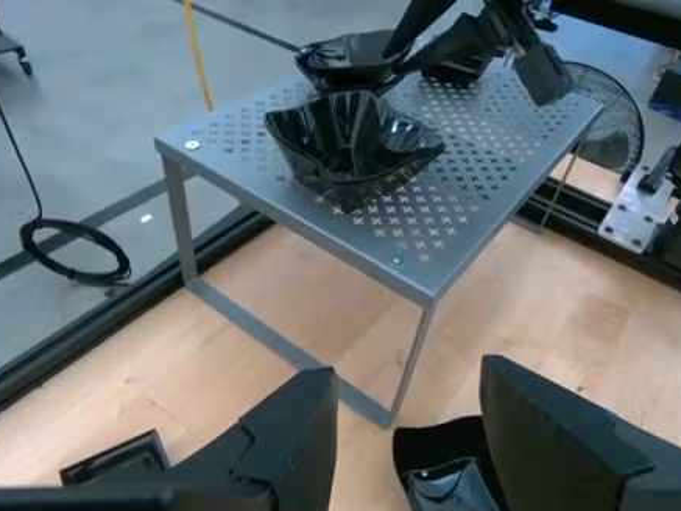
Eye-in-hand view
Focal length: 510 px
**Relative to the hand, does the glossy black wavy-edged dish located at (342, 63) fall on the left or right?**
Left, as far as I can tell.

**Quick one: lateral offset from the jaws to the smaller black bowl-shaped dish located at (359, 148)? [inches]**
Just about 0.4 inches left.

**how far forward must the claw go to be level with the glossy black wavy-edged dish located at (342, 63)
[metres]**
About 0.317 metres along the axis.

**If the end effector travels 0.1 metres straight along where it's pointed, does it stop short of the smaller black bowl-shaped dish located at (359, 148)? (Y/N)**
Y

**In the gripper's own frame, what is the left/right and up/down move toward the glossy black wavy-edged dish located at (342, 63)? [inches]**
The gripper should go 0.9 inches left and 3.3 inches up.

